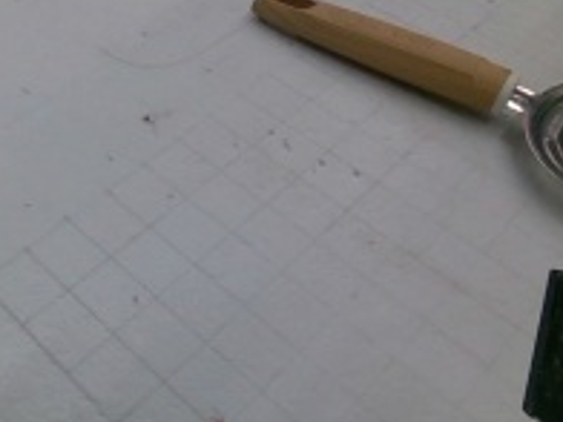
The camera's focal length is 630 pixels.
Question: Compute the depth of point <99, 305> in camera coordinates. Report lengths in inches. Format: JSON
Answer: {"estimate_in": 8.1}

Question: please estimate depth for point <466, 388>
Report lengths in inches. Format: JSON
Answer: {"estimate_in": 8.2}

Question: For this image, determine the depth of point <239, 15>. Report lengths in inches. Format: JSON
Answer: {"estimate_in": 12.5}

